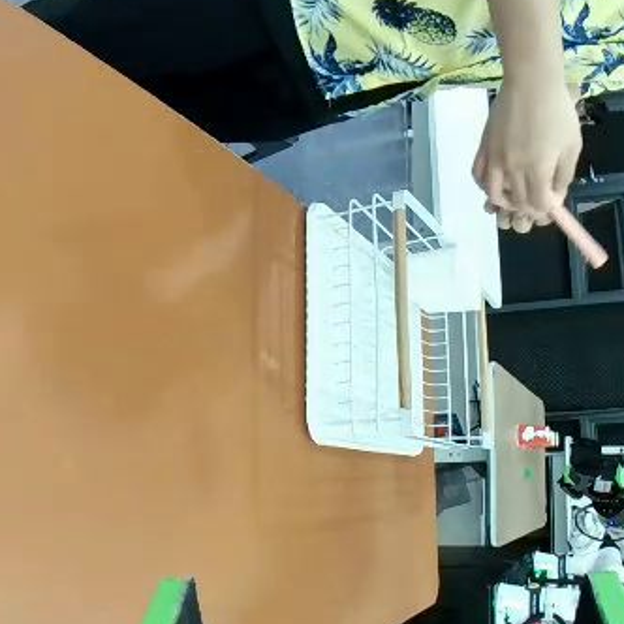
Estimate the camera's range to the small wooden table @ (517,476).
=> 246.3cm
